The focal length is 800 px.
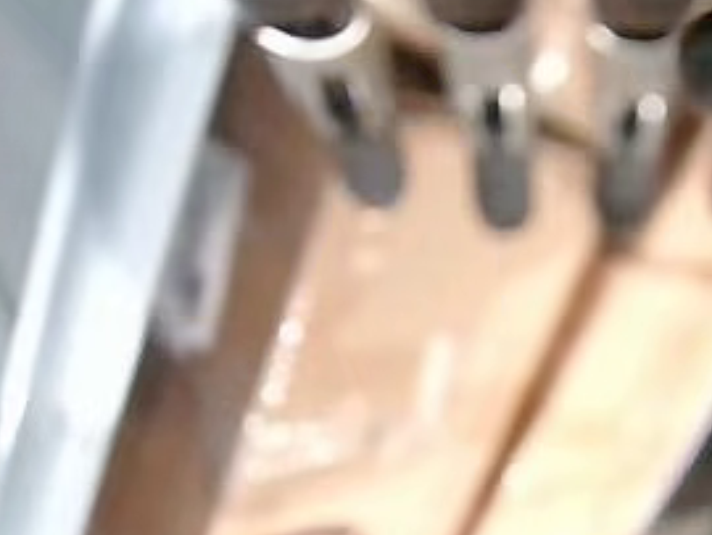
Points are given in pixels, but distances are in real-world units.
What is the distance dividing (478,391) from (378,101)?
0.219 meters

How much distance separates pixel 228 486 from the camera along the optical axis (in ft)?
0.963

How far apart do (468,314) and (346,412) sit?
60 millimetres

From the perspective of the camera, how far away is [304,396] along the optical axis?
0.289 metres

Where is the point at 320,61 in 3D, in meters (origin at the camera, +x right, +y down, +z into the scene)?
(-0.004, -0.030, 0.130)

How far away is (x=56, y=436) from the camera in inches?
9.86

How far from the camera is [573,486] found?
1.368ft

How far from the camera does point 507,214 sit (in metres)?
0.162

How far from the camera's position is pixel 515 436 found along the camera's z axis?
37.2 cm

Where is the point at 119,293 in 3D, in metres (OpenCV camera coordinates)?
(-0.061, 0.008, 0.233)

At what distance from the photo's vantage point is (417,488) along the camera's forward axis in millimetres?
353

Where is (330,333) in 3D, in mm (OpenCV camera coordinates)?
(-8, 23, 281)

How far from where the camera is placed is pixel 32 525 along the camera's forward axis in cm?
26.2

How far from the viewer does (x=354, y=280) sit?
10.88 inches
